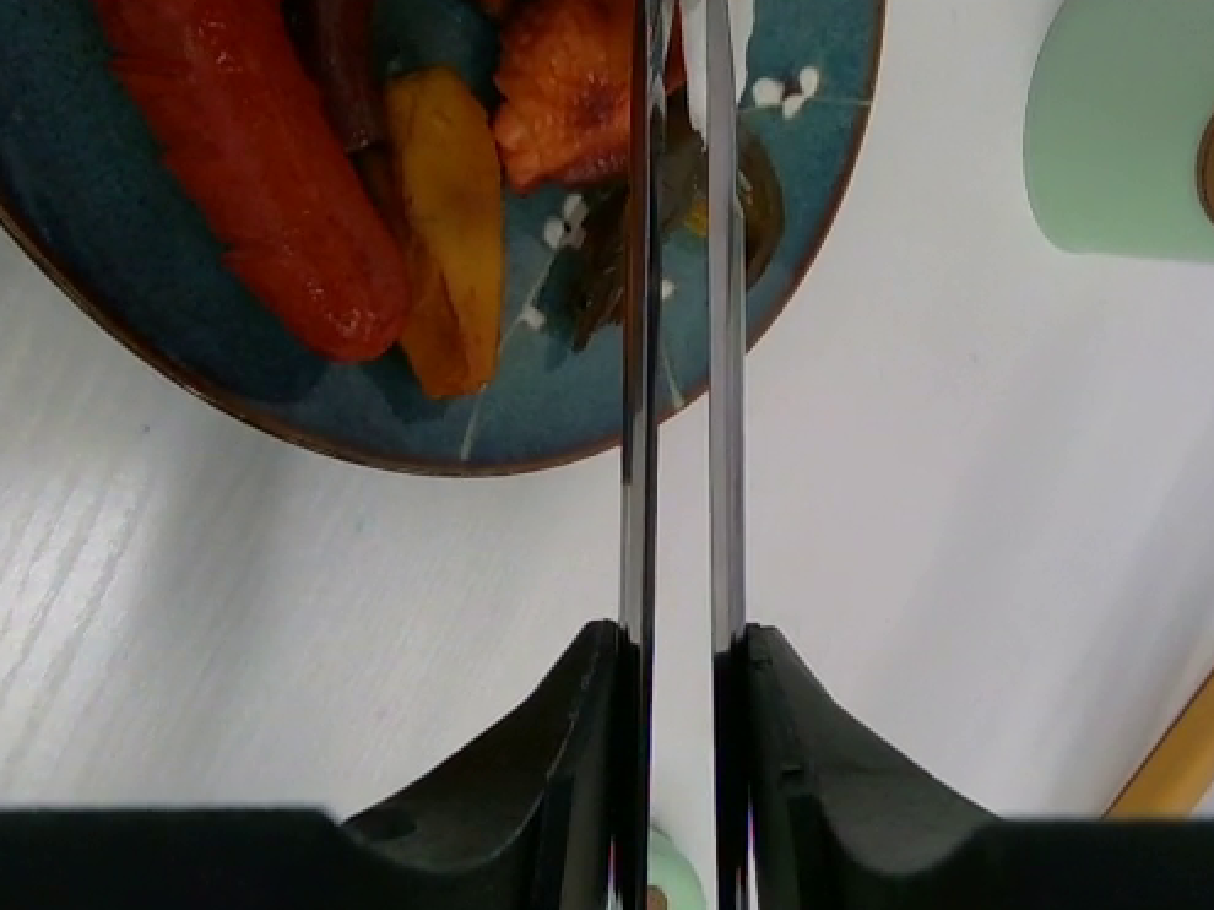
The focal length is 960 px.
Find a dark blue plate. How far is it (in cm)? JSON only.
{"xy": [23, 101], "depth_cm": 15.0}
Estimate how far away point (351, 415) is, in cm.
19.6
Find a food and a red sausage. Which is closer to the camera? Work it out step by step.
Food: pixel (447, 168), depth ≈ 19.5 cm
Red sausage: pixel (219, 84), depth ≈ 15.5 cm
Comparison: 15.5 < 19.5
Closer to the camera: red sausage
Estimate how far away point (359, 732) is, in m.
0.25
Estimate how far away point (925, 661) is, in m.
0.42
